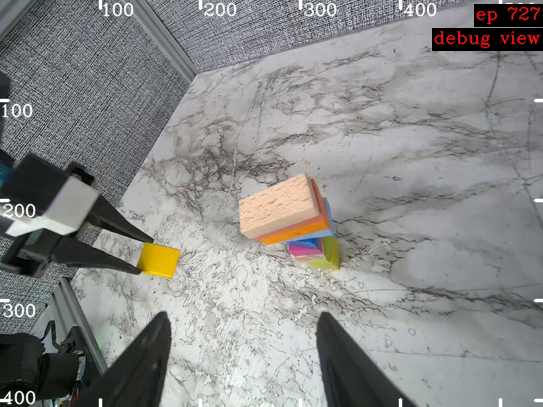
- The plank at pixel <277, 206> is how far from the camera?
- roughly 6.7 inches
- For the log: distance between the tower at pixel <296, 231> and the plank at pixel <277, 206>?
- roughly 1.2 inches
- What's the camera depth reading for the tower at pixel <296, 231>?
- roughly 7.4 inches
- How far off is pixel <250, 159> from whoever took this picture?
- roughly 17.0 inches
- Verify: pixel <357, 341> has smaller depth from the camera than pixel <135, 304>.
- yes
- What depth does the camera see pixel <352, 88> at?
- roughly 15.3 inches
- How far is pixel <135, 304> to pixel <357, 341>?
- roughly 15.1 inches
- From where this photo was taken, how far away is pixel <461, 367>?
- roughly 8.2 inches
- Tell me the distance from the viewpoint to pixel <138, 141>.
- roughly 27.4 inches
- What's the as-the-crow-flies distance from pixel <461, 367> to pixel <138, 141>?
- roughly 32.6 inches
